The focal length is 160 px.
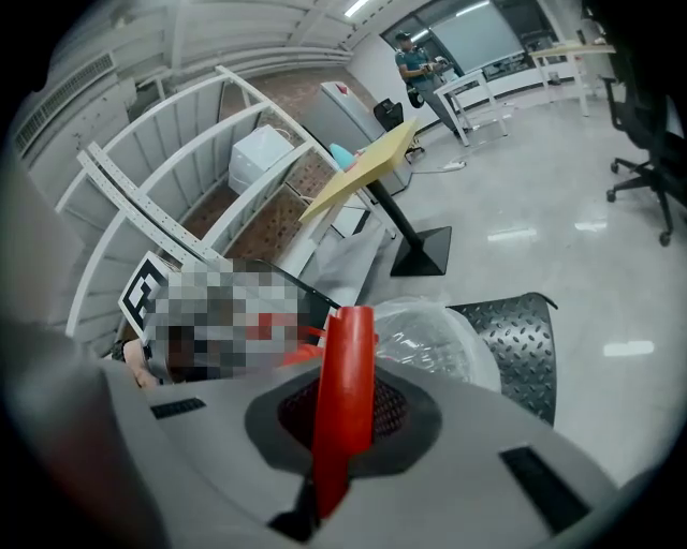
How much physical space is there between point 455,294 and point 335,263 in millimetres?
1033

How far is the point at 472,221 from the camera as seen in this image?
0.906 meters

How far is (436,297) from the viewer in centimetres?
84.1

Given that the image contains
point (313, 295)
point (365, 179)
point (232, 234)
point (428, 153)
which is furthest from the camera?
point (428, 153)

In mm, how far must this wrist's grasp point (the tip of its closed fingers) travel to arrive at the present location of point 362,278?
1033

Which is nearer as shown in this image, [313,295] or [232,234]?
[313,295]

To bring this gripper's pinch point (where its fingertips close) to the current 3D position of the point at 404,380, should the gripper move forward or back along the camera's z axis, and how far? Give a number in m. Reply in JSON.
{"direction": "back", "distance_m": 0.037}

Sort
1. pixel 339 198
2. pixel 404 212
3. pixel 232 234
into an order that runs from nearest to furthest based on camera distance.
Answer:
pixel 339 198 < pixel 232 234 < pixel 404 212

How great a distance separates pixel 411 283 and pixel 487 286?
459 mm

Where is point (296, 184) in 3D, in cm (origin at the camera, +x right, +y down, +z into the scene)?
(-55.2, -96.0, 155.0)

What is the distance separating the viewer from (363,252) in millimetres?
1280

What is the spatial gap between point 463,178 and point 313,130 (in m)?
1.716

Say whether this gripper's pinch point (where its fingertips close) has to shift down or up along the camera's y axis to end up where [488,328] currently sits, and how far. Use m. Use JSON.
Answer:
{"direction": "down", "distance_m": 0.133}

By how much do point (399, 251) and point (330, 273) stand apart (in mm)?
639

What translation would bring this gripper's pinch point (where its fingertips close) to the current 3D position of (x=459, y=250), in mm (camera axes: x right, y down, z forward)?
(695, -204, 771)

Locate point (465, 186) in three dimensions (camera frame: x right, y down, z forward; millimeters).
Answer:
(1015, -773, 1119)

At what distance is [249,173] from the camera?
77.1cm

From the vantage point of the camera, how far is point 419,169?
189.0cm

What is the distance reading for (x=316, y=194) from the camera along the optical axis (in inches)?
66.97

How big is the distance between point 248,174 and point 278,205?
649 millimetres

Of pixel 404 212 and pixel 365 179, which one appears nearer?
pixel 365 179

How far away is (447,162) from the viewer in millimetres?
1516

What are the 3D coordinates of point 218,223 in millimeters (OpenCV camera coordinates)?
(-584, -230, 593)

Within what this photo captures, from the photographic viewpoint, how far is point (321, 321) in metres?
0.719

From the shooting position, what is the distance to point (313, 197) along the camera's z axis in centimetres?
168.2

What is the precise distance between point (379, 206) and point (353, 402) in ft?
7.510

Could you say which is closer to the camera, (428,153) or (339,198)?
(339,198)
